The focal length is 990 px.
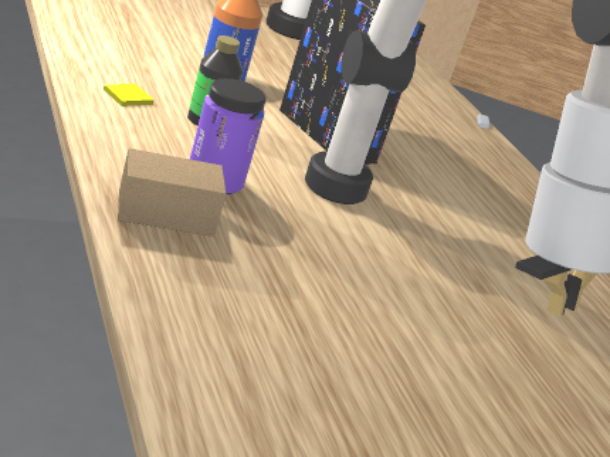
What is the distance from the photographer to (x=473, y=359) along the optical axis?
3.368 feet

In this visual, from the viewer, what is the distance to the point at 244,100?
1123 millimetres

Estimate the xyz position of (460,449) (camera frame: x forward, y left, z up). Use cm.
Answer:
(89.5, -14.0, -19.9)

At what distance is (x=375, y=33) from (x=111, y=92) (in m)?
0.388

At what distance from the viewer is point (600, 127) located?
27.86 inches

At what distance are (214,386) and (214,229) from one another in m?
0.256

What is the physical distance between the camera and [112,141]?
4.002 ft

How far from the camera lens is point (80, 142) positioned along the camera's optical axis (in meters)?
1.193

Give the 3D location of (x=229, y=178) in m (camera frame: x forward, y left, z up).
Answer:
(1.163, 0.090, 0.060)

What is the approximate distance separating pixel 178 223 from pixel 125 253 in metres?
0.083

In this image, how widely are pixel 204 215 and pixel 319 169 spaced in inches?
8.51

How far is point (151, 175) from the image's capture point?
1053mm

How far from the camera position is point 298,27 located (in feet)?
5.713

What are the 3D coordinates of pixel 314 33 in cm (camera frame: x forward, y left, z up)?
(137.3, -1.3, 27.2)

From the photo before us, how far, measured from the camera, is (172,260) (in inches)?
40.44

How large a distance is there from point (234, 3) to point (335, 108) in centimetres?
21.4

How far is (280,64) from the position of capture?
63.85 inches
